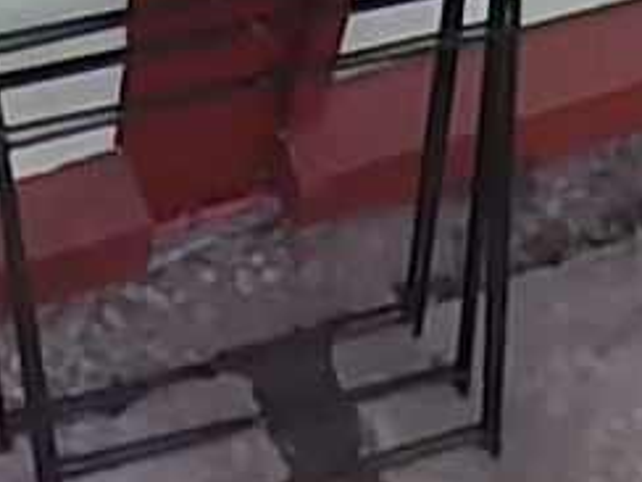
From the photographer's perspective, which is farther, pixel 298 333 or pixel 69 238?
pixel 298 333

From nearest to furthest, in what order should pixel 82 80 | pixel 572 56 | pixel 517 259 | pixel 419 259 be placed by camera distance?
pixel 82 80
pixel 419 259
pixel 517 259
pixel 572 56

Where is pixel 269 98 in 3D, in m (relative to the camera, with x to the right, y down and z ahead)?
(-0.049, -0.135, 1.503)

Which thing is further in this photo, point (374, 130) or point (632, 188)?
point (632, 188)

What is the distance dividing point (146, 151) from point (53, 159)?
147 millimetres

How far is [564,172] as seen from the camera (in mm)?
1852

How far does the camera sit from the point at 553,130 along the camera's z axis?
1.87 meters

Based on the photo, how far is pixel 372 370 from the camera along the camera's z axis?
1.66 metres

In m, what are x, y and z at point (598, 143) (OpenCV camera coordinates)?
(0.322, -0.114, 1.888)

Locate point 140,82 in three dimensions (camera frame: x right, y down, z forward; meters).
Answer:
(-0.159, -0.140, 1.385)

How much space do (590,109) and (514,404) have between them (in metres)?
0.41

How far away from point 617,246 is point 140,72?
0.66 m

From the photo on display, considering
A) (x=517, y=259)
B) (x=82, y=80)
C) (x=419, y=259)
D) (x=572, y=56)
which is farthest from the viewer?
(x=572, y=56)

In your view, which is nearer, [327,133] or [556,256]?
[327,133]

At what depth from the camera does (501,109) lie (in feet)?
4.65

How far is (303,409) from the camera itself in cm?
163.1

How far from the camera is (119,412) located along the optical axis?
5.135ft

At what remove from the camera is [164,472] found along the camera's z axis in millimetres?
1540

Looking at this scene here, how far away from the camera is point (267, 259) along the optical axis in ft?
5.64

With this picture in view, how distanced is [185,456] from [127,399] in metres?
0.09

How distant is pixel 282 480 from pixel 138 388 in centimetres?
17.4

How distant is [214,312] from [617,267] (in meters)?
0.45

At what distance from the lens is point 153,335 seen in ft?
5.44
